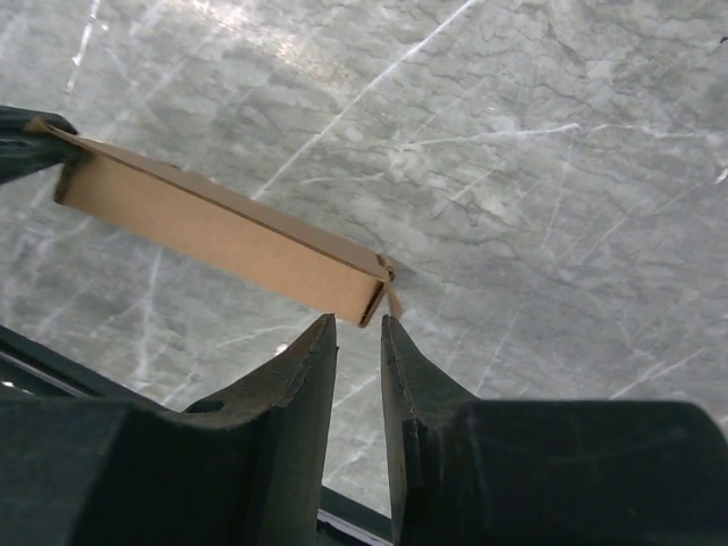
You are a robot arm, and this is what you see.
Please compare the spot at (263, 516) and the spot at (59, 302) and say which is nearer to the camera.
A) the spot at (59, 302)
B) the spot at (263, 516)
B
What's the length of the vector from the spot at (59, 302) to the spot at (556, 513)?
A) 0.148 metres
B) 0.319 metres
B
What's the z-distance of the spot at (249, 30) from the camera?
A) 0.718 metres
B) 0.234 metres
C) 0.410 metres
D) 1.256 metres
B
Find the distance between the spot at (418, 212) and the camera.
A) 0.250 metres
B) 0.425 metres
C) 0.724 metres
A
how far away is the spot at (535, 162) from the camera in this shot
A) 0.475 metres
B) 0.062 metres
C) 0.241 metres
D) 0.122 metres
C
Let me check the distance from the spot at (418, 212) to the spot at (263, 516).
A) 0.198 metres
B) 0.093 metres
A
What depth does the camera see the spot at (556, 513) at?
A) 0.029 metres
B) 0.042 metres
A
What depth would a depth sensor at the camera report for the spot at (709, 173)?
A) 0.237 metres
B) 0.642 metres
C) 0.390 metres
A
